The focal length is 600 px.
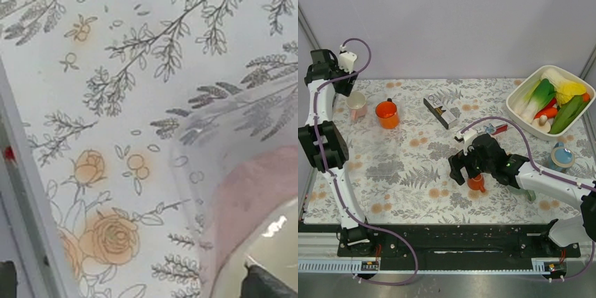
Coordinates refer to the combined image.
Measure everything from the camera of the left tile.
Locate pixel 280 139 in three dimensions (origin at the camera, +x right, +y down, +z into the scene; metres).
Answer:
(0.060, -0.004, 0.279)

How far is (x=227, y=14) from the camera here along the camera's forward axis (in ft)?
0.944

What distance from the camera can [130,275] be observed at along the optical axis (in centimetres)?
30.6

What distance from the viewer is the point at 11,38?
32.6 cm

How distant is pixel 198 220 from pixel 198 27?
9.3 cm

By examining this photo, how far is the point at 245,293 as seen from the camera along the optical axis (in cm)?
13.8

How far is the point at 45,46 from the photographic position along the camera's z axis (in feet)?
1.049

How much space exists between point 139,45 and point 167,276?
116mm

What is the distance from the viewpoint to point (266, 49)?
0.282 metres

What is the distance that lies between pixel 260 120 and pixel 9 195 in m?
0.173

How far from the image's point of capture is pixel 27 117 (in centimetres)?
32.4

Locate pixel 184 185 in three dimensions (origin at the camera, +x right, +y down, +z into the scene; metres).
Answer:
(0.017, 0.019, 0.296)

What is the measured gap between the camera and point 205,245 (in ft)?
0.954

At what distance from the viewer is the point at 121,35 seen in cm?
30.5

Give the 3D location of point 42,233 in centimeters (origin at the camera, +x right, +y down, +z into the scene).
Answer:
(-6.0, 4.8, 33.5)
